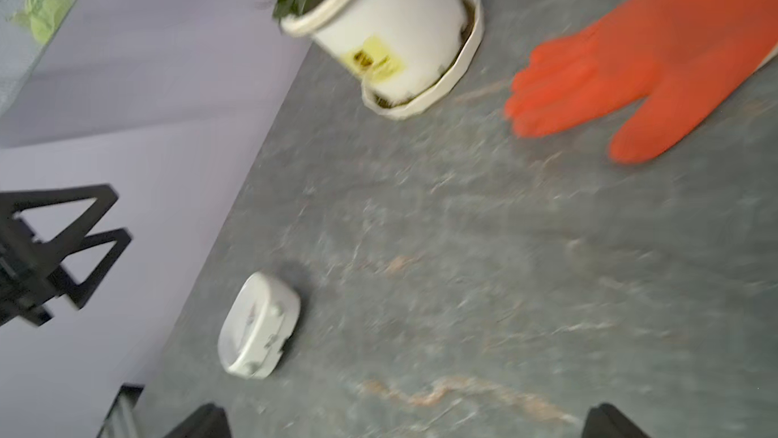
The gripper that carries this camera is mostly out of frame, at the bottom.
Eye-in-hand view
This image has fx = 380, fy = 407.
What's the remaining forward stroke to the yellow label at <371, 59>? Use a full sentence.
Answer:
Ignoring sideways offset, the yellow label at <371, 59> is ahead of the fingertips along the approach axis by 340 millimetres.
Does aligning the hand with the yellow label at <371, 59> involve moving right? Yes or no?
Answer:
no
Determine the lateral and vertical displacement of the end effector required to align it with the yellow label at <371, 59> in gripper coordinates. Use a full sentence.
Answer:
To line the gripper up with the yellow label at <371, 59> in its own frame, it should move 34 millimetres to the left and 45 millimetres up.
